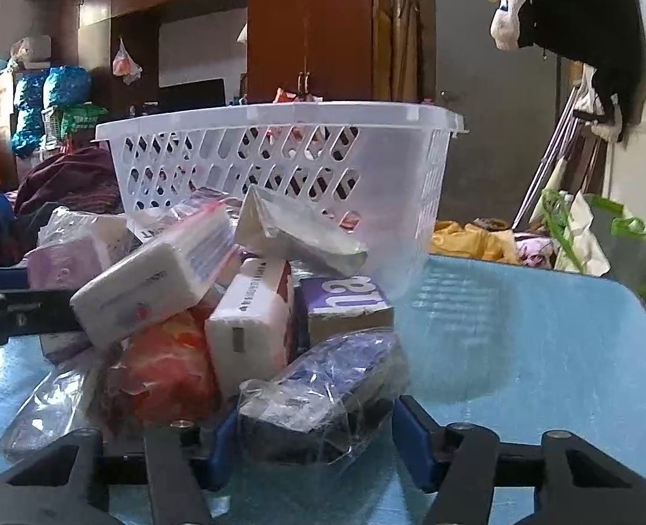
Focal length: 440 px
Question: Compared with the spot at (423, 85), is the spot at (135, 126) closer to the camera?
Answer: Yes

Question: Which has the lower depth value, the spot at (542, 110) or the spot at (293, 183)? Use a full sentence.
Answer: Looking at the spot at (542, 110) and the spot at (293, 183), the camera sits closer to the spot at (293, 183).

Question: Between the spot at (256, 78) and the spot at (589, 118), which is further from where the shot was taken? Use a full sentence.
Answer: Between the spot at (589, 118) and the spot at (256, 78), the more distant from the lens is the spot at (256, 78).

Question: Find the distance between the spot at (496, 84) and the camera. I need it in m. Roughly is fine. Use a full sentence.
Answer: The camera's distance to the spot at (496, 84) comes out to 2.4 m.

